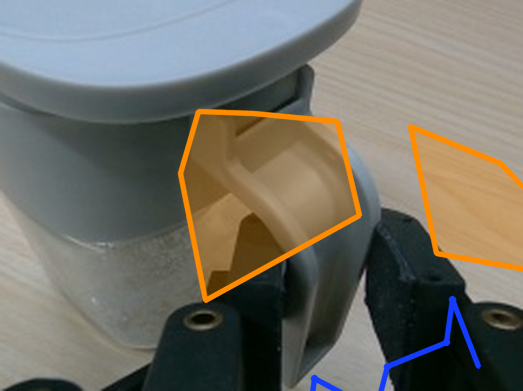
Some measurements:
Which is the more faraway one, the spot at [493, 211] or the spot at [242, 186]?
the spot at [493, 211]
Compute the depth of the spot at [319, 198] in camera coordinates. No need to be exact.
90 millimetres
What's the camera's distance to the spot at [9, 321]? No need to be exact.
157 millimetres
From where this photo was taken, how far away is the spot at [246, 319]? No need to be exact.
75 millimetres
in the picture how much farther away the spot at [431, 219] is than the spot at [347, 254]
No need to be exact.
102 millimetres
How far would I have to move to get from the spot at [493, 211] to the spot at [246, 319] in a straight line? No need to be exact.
167 millimetres
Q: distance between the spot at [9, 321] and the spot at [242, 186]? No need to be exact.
119 millimetres
